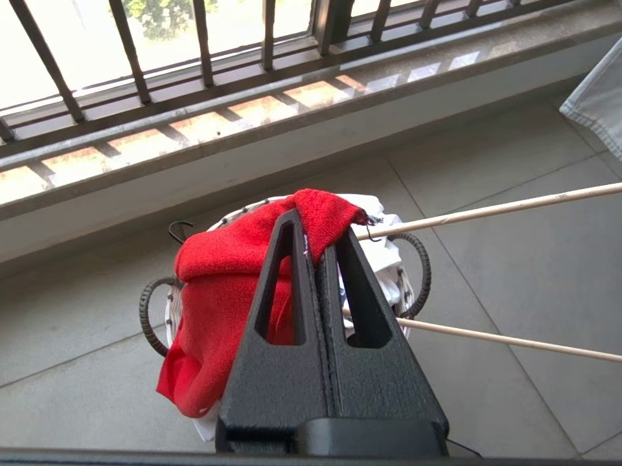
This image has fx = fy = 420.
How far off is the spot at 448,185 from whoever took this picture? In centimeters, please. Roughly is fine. I'd estimate 118 centimeters.
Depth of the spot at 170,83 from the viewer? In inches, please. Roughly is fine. 31 inches, roughly.
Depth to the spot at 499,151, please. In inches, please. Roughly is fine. About 49 inches from the camera.
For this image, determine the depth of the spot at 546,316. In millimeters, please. Roughly 1047 millimeters from the viewpoint.
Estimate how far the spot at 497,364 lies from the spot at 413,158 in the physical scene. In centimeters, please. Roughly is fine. Best guess: 56 centimeters.
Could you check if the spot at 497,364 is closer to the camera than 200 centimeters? Yes.
